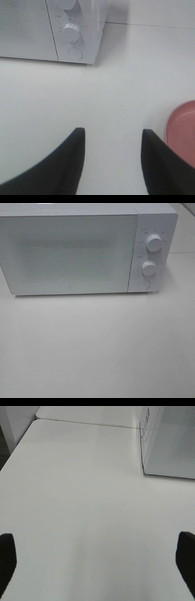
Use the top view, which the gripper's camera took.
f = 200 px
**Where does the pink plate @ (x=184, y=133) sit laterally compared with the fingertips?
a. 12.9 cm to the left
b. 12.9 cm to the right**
b. 12.9 cm to the right

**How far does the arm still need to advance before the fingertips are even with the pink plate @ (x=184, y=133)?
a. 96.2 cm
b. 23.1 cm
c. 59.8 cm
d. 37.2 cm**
b. 23.1 cm

